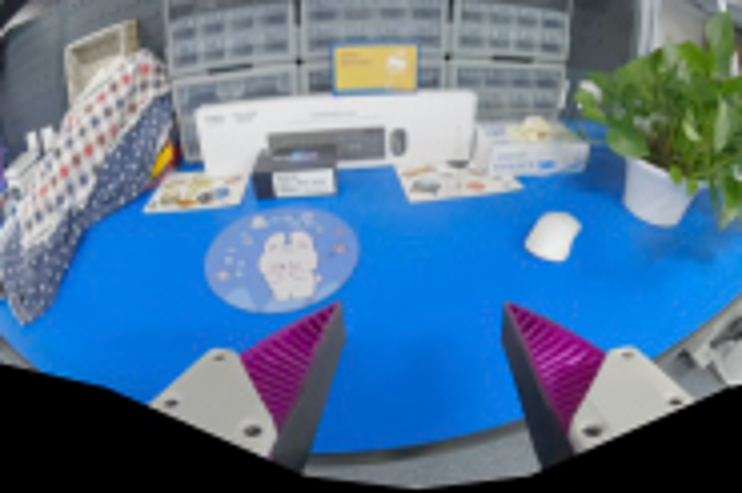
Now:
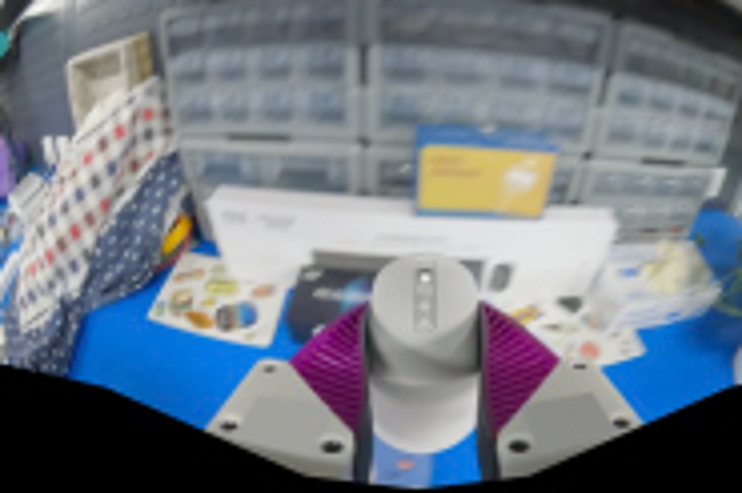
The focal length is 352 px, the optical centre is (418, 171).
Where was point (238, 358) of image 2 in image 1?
[216, 218]
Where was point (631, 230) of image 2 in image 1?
[501, 113]
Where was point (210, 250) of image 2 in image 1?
[190, 168]
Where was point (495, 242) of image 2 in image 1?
[388, 112]
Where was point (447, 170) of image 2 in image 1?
[350, 61]
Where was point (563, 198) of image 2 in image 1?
[436, 87]
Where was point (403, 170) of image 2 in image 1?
[324, 75]
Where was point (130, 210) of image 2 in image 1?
[131, 136]
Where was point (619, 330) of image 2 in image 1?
[500, 175]
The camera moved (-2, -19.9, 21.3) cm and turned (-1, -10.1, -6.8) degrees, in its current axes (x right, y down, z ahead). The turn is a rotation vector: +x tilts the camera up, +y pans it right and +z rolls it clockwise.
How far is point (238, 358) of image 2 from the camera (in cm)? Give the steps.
Same point in image 1: (216, 218)
Lens distortion: too large to triangulate
Depth by eye ≈ 34.1 cm
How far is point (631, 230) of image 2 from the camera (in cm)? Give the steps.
Same point in image 1: (501, 113)
Lens distortion: too large to triangulate
Depth by eye ≈ 48.4 cm
